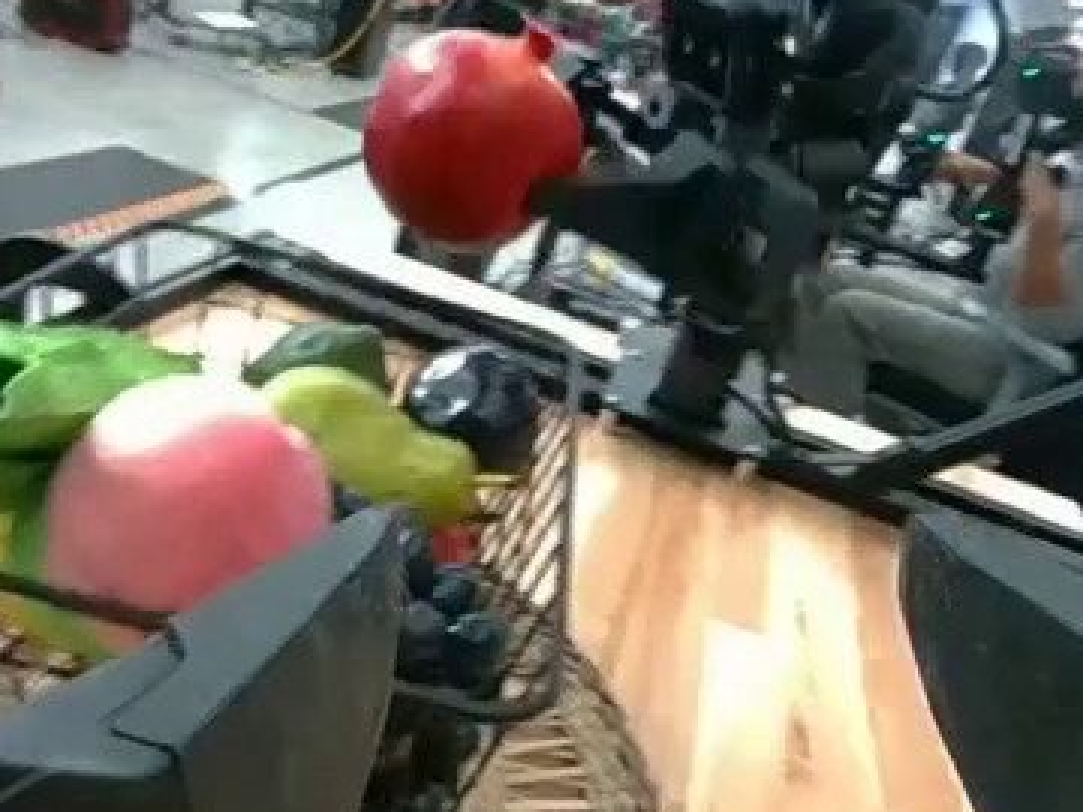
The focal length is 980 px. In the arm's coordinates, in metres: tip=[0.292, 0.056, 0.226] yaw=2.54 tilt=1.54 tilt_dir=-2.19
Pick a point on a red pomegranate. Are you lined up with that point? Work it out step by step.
Red pomegranate: pixel (473, 127)
Going straight down, the gripper lands: below the image
Error right in the image ≈ -0.050 m
Error up in the image ≈ 0.241 m
Image right, in the arm's axes = (cos(yaw), sin(yaw)) = (cos(2.54), sin(2.54)) = (-0.824, 0.566)
Image up, in the arm's axes = (-sin(yaw), cos(yaw)) = (-0.566, -0.824)
Move = error right * image right + error up * image up = -0.050 * (-0.824, 0.566) + 0.241 * (-0.566, -0.824) = (-0.095, -0.227) m
Goal = tip + move = (0.292, 0.056) + (-0.095, -0.227) = (0.197, -0.171) m
Length of the move = sqrt((-0.095)^2 + (-0.227)^2) = 0.246 m
Lined up (within 0.02 m)? 0.246 >= 0.02, so no
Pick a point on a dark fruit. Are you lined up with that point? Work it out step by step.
Dark fruit: pixel (428, 642)
Going straight down, the gripper lands: below the image
Error right in the image ≈ -0.020 m
Error up in the image ≈ 0.134 m
Image right, in the arm's axes = (cos(yaw), sin(yaw)) = (cos(2.54), sin(2.54)) = (-0.824, 0.566)
Image up, in the arm's axes = (-sin(yaw), cos(yaw)) = (-0.566, -0.824)
Move = error right * image right + error up * image up = -0.020 * (-0.824, 0.566) + 0.134 * (-0.566, -0.824) = (-0.059, -0.122) m
Goal = tip + move = (0.292, 0.056) + (-0.059, -0.122) = (0.233, -0.066) m
Length of the move = sqrt((-0.059)^2 + (-0.122)^2) = 0.136 m
Lined up (within 0.02 m)? 0.136 >= 0.02, so no
